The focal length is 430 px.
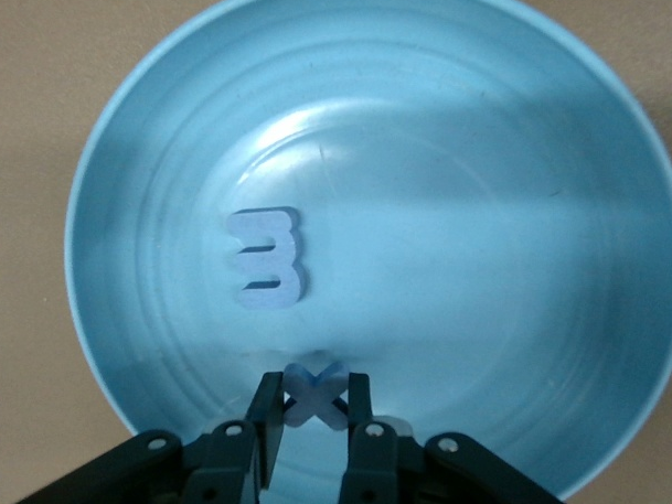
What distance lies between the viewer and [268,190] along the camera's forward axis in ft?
0.50

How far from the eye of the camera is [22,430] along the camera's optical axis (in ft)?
0.68

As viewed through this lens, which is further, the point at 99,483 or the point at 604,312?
the point at 604,312

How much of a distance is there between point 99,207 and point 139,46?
5.8 centimetres

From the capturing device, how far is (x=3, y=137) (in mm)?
165

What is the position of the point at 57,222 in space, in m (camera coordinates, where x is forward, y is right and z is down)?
(0.172, -0.112, -0.012)

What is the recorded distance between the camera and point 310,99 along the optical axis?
0.14 m

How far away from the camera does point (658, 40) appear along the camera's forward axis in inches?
5.05

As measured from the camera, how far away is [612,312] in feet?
0.46

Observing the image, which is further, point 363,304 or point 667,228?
point 363,304

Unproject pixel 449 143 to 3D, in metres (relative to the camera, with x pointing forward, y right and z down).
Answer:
(0.140, 0.038, -0.036)

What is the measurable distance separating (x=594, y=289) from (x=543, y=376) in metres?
0.04

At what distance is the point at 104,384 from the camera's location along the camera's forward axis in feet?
0.52

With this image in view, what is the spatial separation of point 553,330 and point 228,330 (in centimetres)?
12.2

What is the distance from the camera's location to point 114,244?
0.512 feet

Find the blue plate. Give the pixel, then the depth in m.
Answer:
(481, 204), 0.145 m

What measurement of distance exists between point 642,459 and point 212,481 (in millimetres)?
173

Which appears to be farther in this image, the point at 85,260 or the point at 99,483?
the point at 85,260
